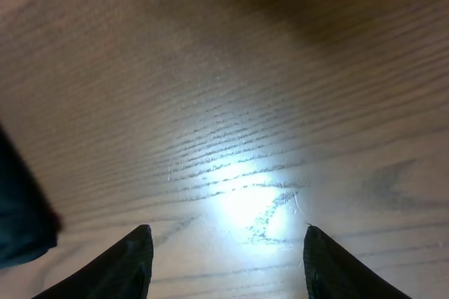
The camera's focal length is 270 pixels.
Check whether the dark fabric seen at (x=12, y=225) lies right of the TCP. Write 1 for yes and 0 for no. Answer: 0
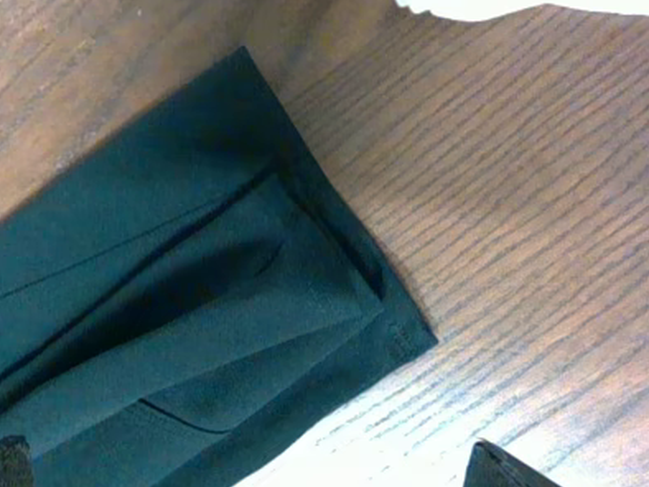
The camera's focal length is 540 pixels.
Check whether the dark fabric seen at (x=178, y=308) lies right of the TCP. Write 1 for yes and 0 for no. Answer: 0
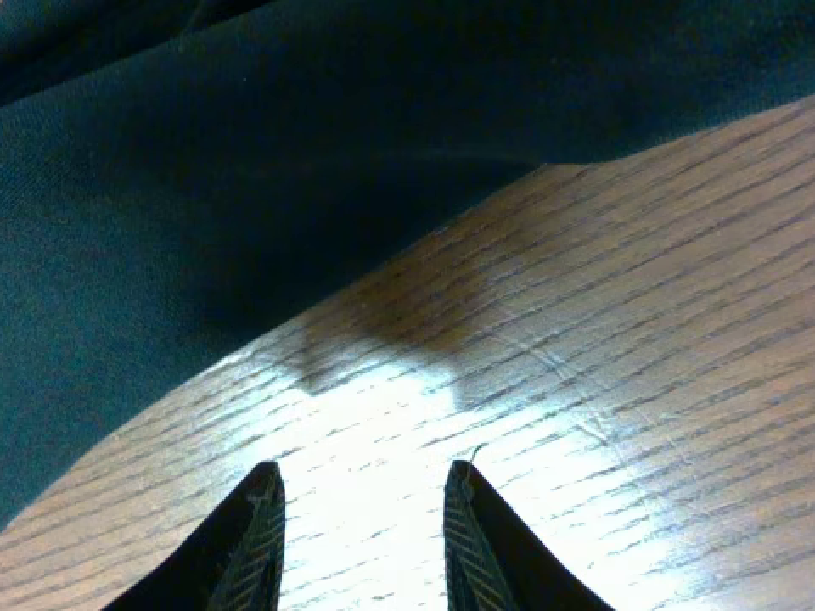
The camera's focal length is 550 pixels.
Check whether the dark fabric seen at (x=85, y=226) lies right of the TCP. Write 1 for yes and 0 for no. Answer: 0
